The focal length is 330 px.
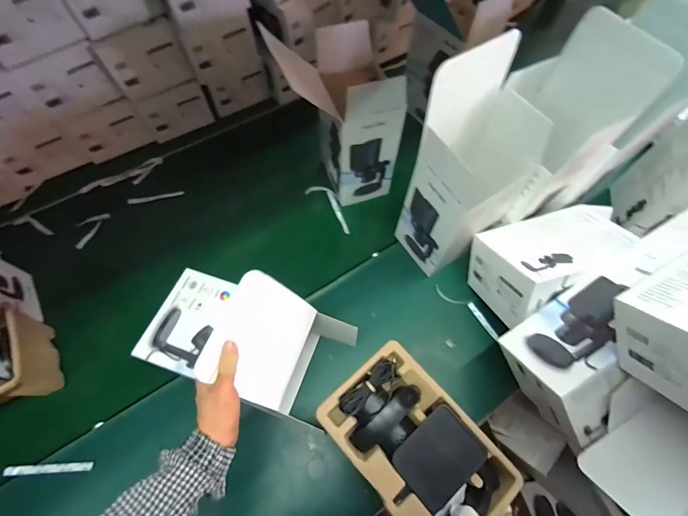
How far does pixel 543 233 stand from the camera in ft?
1.88

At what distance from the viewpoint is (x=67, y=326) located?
64.3cm

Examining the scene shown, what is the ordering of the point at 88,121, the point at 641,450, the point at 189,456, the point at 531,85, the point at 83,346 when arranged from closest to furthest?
the point at 189,456, the point at 641,450, the point at 531,85, the point at 83,346, the point at 88,121

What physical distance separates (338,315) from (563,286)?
36.8 cm

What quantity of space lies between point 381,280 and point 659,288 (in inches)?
15.78

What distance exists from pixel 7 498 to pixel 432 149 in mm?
829

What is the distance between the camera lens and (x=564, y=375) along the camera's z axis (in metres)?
0.43

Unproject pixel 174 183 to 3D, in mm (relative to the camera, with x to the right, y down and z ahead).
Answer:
(-412, -181, 815)

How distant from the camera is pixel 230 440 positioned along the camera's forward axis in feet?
1.22

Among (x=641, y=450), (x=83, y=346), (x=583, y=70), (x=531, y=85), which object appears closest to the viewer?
(x=641, y=450)

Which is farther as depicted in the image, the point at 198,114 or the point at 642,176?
the point at 198,114

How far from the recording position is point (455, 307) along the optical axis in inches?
25.50

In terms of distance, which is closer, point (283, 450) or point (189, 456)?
point (189, 456)

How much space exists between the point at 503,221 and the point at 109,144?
93.3 cm

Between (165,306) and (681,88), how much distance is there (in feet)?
2.67

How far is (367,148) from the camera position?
63.6 centimetres

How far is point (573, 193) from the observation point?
0.62m

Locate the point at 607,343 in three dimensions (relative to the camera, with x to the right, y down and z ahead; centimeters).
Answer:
(33.5, 10.9, 42.6)

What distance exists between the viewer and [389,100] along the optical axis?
1.760 feet

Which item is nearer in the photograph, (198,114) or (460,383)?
(460,383)

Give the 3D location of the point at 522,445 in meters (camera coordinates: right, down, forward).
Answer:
(0.348, 0.365, 0.652)

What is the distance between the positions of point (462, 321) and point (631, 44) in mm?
475

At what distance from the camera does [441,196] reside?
503mm
